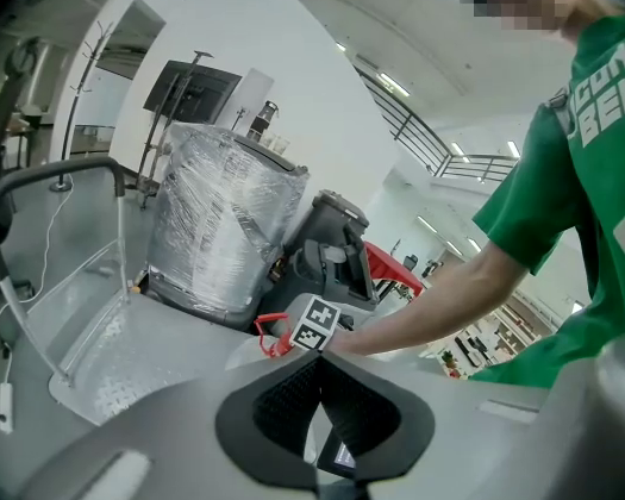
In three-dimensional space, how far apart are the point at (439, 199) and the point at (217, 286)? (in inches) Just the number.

177.5

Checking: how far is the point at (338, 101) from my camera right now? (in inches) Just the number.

71.8

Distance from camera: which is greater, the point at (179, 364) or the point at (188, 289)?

point at (188, 289)

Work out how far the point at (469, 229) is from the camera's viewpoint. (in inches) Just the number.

163.6

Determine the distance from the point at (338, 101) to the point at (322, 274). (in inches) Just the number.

83.8

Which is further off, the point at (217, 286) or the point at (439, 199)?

point at (439, 199)

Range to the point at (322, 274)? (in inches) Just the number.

36.0

